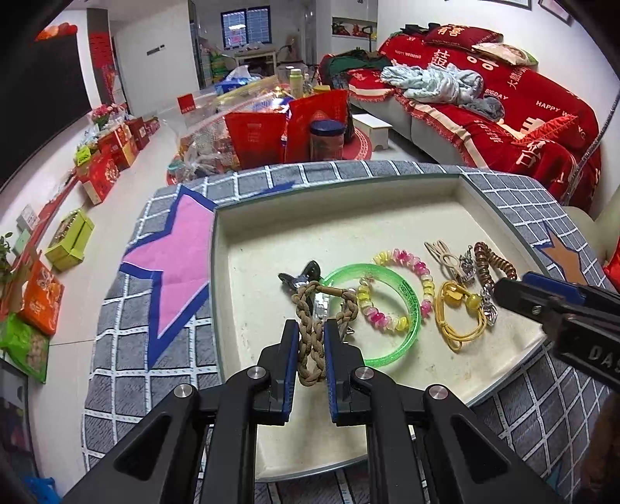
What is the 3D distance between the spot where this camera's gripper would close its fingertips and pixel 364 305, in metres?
0.055

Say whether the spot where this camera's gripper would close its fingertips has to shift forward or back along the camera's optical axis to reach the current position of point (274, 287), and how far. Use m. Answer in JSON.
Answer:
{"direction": "forward", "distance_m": 0.058}

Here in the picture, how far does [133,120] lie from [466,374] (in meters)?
2.952

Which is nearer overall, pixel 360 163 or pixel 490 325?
pixel 490 325

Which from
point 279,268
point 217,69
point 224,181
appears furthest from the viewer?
point 217,69

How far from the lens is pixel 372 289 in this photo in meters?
0.184

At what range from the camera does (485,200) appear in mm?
219

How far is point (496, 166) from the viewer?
72.1 cm

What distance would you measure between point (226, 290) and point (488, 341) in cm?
21.8

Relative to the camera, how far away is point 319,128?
0.534 m

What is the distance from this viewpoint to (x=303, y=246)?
21.3 cm

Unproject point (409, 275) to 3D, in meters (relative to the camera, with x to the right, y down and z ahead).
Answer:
(0.081, 0.009, 0.190)

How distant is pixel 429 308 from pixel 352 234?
99 millimetres

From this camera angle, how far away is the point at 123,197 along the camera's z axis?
1300 millimetres

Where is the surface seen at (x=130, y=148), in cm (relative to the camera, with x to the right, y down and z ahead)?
(-177.1, -113.2, 160.3)

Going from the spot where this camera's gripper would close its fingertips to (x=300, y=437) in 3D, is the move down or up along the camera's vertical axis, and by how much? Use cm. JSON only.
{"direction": "down", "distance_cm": 7.2}

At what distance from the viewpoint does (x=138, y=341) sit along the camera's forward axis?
15.6 centimetres

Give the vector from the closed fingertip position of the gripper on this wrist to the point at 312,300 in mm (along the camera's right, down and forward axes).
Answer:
(0, -12, 23)

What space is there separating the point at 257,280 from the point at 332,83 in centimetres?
73.0

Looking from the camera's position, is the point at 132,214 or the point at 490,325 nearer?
the point at 490,325

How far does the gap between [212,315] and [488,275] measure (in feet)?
0.743

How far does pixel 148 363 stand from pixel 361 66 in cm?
278.3

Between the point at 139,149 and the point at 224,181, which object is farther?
the point at 139,149

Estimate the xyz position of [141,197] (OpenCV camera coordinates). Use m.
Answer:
(-1.167, -0.460, 1.276)

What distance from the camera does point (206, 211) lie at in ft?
0.832

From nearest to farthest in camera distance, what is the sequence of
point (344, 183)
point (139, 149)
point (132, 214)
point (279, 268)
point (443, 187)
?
1. point (279, 268)
2. point (344, 183)
3. point (443, 187)
4. point (132, 214)
5. point (139, 149)

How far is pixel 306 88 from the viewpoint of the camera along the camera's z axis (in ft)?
2.606
